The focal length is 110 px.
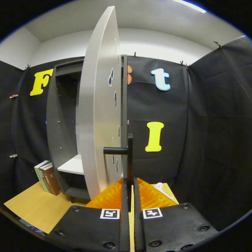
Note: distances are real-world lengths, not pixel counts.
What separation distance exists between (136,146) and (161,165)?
1.018ft

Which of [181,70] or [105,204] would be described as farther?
[181,70]

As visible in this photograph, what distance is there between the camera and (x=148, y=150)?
2.790 ft

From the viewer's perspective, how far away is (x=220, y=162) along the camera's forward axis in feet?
1.826

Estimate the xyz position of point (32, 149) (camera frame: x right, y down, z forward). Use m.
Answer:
(-0.852, 0.223, 0.756)

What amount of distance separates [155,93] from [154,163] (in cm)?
62.9

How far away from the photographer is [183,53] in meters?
0.874

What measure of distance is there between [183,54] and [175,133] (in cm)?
95.7

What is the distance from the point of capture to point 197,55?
892 mm

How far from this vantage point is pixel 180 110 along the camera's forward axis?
2.860ft

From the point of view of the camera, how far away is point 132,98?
31.89 inches

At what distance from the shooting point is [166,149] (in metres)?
0.873

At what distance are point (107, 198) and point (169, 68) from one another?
107.9cm

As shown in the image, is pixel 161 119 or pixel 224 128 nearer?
pixel 224 128

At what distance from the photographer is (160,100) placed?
84.5 cm

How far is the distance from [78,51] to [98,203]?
1186 mm

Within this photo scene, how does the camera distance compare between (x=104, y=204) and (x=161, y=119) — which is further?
(x=161, y=119)

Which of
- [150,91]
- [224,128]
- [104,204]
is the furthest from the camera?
[150,91]

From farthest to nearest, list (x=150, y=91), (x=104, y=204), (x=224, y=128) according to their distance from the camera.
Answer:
(x=150, y=91)
(x=224, y=128)
(x=104, y=204)

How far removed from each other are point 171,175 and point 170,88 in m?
0.871

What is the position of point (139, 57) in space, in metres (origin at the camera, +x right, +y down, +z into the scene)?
(0.106, -0.653, 0.793)

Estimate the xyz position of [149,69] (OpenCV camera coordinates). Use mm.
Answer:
(181, -526, 817)

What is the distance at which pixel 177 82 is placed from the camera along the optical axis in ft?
2.824
